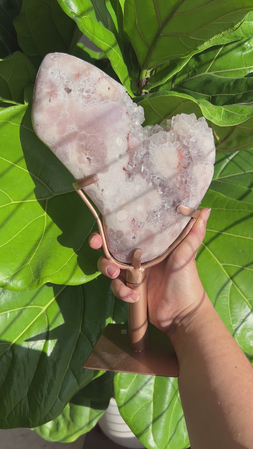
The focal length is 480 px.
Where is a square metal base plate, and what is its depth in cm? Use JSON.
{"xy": [131, 359], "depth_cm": 49.4}
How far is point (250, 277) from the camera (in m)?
0.594
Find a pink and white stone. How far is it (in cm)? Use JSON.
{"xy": [122, 153], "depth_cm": 43.4}
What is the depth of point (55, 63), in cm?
41.6
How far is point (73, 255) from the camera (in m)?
0.527
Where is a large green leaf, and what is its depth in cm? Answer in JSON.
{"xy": [80, 411], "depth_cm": 72.3}
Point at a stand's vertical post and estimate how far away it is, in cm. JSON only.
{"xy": [137, 306], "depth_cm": 49.3}
